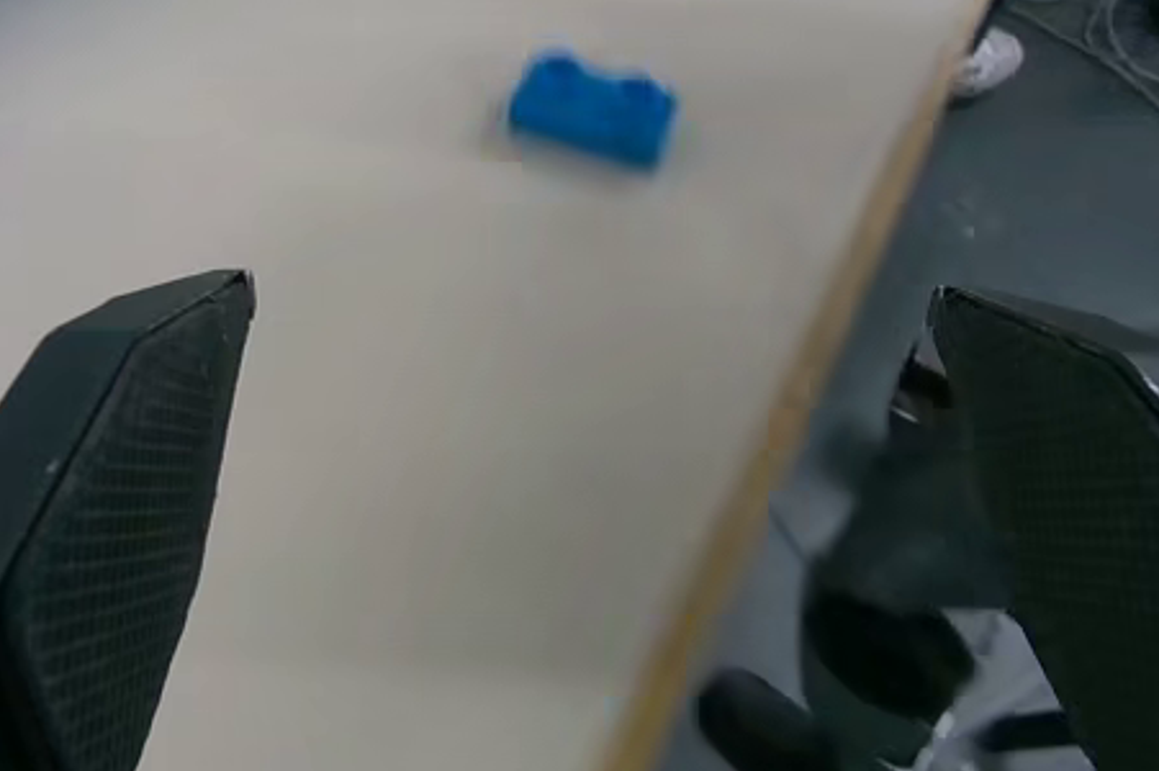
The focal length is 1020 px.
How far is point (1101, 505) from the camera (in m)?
0.07
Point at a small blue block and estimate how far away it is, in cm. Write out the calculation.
Location: (576, 104)
Endpoints: (519, 83), (668, 130)
Apparent size = sqrt((668 - 519)**2 + (130 - 83)**2) = 156 px
Actual size ~ 3.2 cm
Depth = focal length * actual size / apparent size = 1020 * 3.2 / 156 = 20.9 cm
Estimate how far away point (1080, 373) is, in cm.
7.8
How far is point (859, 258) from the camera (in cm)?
19.0
